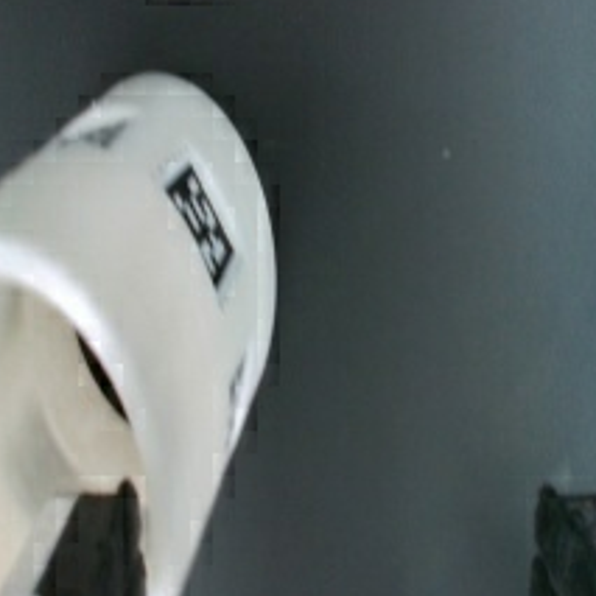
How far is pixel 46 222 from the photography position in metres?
0.087

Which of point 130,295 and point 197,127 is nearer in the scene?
point 130,295

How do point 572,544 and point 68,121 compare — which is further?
point 68,121

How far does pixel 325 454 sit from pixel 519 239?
0.094 meters

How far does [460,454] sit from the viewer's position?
192 millimetres

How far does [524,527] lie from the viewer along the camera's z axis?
0.648 ft

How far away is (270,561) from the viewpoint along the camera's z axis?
20.1 centimetres

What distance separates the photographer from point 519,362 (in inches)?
7.32

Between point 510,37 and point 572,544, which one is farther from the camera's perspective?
point 510,37

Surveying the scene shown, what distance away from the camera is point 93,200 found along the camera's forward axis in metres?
0.098

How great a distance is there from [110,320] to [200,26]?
101mm

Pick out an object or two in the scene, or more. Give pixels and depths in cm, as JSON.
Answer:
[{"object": "shade", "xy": [158, 320], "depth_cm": 9.6}]

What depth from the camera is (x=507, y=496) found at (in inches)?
7.69

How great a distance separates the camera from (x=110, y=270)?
90 millimetres

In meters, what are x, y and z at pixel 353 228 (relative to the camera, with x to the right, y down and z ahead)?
(0.023, -0.016, 0.178)

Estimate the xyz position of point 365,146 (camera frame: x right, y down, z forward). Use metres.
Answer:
(0.026, -0.033, 0.173)

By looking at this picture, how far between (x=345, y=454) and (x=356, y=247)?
0.171 ft

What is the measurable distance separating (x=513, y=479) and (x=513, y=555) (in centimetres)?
2.1
